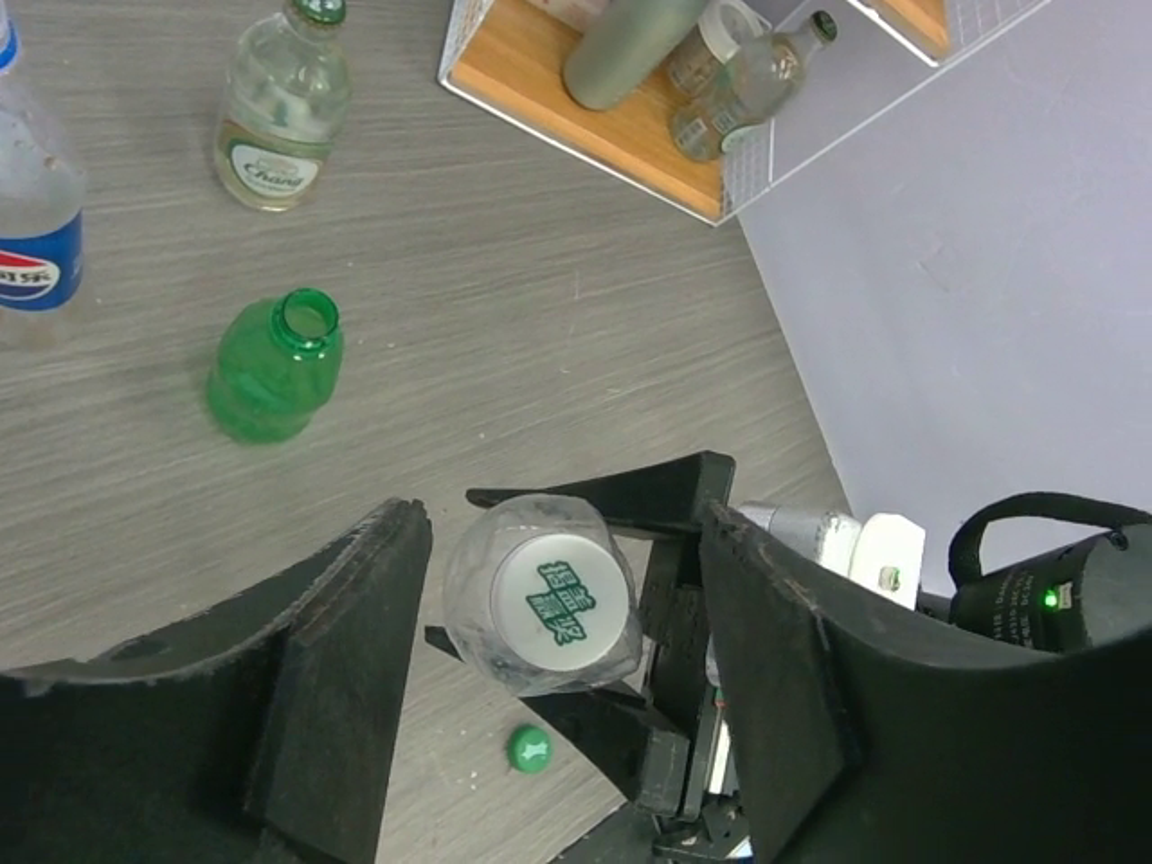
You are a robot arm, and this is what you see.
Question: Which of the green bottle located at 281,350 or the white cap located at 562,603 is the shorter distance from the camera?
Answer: the white cap

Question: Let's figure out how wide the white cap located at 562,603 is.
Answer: 2.9 centimeters

